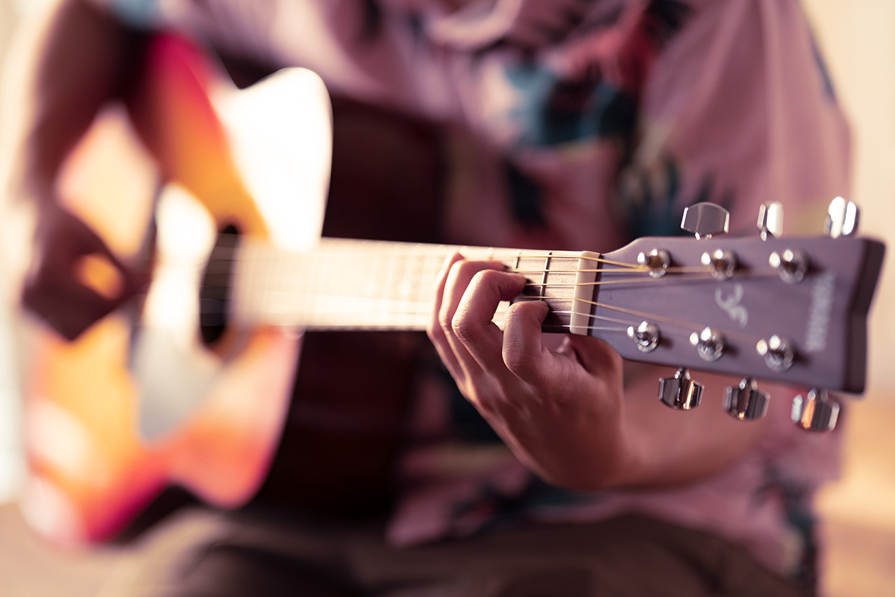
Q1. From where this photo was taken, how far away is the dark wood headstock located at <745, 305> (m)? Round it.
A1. 0.38 metres

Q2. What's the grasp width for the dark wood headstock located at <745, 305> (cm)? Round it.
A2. 6 centimetres

